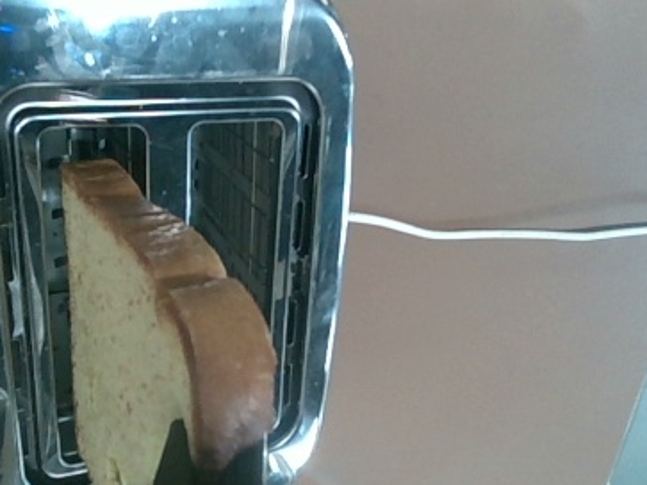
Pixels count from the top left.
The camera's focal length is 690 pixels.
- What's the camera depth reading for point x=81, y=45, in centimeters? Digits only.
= 21.5
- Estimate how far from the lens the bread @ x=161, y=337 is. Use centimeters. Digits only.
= 15.2
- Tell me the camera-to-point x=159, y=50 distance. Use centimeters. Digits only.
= 22.7
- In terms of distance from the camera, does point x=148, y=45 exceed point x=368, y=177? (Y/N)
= N
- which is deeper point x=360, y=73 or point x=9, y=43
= point x=360, y=73
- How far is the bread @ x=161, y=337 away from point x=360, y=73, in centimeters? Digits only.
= 35.3
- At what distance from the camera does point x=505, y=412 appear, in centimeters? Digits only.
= 67.9
